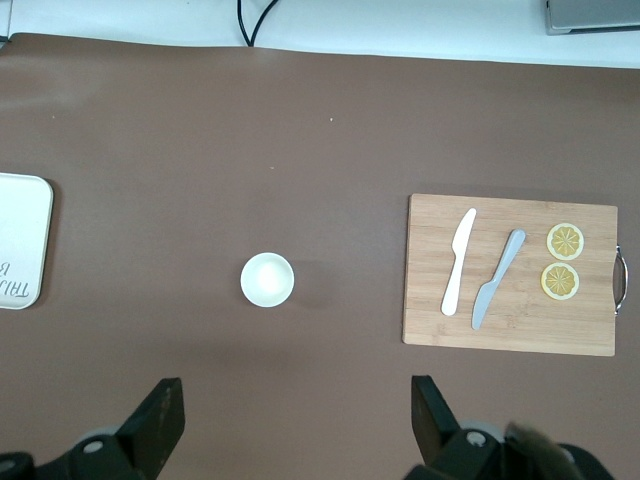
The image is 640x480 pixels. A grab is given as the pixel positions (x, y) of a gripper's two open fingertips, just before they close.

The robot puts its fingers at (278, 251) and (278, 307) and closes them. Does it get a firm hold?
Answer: Yes

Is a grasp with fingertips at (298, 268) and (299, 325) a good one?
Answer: No

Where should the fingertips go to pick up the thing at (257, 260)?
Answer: [[269, 308], [279, 252]]

